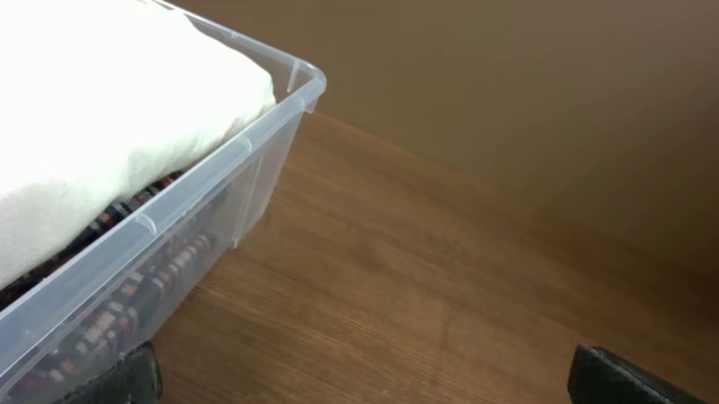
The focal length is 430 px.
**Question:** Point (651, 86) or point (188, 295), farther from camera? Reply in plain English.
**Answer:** Point (651, 86) is further.

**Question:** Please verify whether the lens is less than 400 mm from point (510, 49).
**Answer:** No.

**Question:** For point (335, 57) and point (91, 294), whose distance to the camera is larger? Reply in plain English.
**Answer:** Point (335, 57) is more distant.

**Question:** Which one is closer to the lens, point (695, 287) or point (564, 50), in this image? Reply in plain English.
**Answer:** Point (564, 50), it seems.

